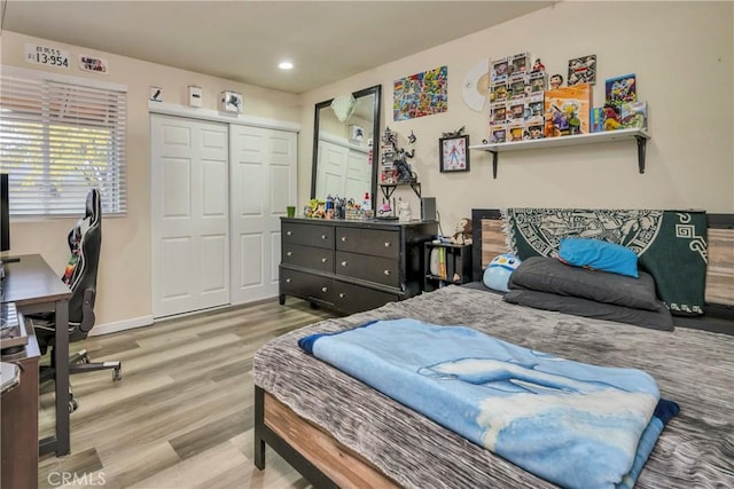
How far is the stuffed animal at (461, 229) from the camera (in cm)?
307.2
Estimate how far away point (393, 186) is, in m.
3.639
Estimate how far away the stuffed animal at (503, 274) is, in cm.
254.9
